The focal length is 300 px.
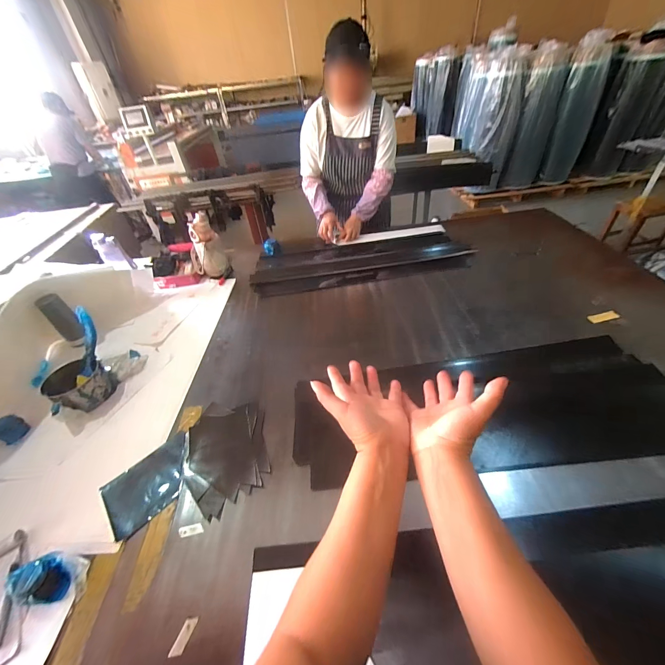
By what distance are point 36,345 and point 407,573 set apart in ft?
4.328

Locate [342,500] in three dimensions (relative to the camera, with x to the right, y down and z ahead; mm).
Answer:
(11, 181, 328)

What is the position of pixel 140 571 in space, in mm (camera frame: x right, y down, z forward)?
(-347, 431, 549)

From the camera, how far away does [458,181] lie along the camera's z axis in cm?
190.4

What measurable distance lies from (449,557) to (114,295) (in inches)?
52.42

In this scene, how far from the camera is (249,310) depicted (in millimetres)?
1114

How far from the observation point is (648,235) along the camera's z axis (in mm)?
1985

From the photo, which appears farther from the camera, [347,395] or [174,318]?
[174,318]

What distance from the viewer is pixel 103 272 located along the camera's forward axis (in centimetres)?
108.7

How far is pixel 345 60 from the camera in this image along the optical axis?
1.097m

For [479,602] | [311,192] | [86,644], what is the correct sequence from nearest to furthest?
[479,602], [86,644], [311,192]

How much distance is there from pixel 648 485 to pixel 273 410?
75.0cm

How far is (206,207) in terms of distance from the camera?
2.248 meters

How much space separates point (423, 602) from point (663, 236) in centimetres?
265.2

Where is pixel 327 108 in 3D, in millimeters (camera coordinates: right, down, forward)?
(-22, -929, 1262)

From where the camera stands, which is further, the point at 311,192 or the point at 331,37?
the point at 311,192

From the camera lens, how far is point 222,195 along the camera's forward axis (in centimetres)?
207.1

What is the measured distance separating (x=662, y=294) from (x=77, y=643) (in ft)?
5.030

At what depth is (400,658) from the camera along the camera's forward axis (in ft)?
1.402

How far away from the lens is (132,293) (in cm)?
121.1

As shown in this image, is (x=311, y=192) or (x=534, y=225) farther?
(x=311, y=192)

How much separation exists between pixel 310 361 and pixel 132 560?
1.824 ft

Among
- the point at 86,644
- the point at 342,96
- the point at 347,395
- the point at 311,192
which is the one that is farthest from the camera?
the point at 311,192
